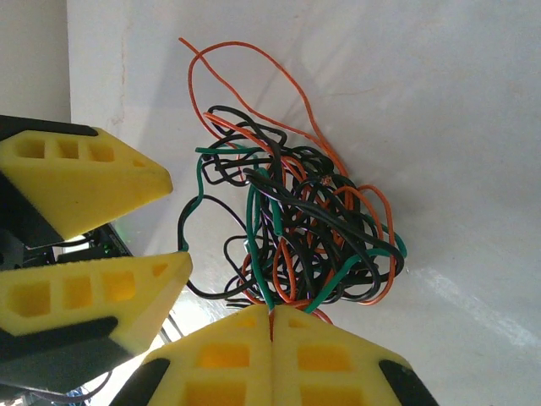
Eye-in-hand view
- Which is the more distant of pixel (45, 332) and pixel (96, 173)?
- pixel (96, 173)
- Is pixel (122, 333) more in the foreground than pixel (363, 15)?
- yes
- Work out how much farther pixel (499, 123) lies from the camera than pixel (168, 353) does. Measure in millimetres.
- about 46 millimetres
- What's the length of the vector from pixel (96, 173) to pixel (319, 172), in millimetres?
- about 97 millimetres
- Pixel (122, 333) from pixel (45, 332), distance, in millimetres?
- about 20 millimetres
